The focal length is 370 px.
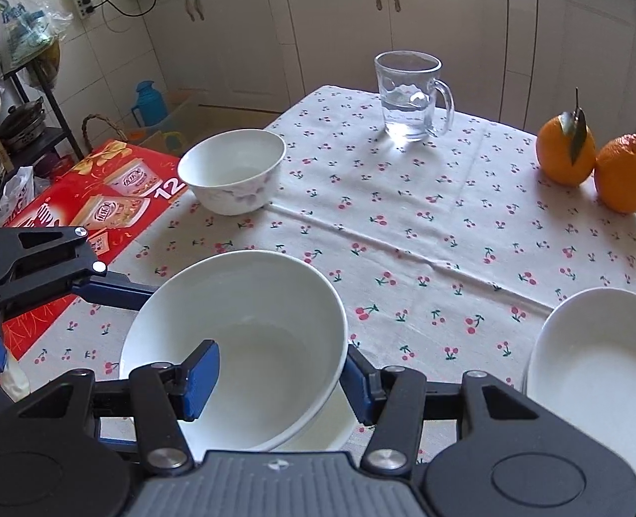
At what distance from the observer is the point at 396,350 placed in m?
0.261

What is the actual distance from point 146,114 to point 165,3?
1.791ft

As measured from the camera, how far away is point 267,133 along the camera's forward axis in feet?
1.255

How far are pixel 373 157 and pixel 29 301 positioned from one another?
1.239 ft

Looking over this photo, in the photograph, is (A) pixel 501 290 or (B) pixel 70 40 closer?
(A) pixel 501 290

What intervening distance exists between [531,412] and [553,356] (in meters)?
0.192

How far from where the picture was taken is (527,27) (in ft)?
2.552

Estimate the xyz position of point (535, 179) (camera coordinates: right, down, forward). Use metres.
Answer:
(0.256, -0.092, 0.377)

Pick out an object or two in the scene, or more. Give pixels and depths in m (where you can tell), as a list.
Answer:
- table [441,241]: 0.326 m
- red carton [90,211]: 0.469 m
- smaller bowl [233,176]

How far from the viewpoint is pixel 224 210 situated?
0.353m

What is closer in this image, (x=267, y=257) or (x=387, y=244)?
(x=267, y=257)

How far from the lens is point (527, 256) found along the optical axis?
30.6cm

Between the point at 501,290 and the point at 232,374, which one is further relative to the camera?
the point at 501,290

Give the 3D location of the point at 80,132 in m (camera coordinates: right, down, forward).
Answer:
(-1.059, -0.582, 1.370)

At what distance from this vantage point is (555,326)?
215 millimetres

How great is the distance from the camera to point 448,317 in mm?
275

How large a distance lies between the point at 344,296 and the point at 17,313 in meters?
0.232

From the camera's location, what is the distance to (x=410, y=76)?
1.226 feet
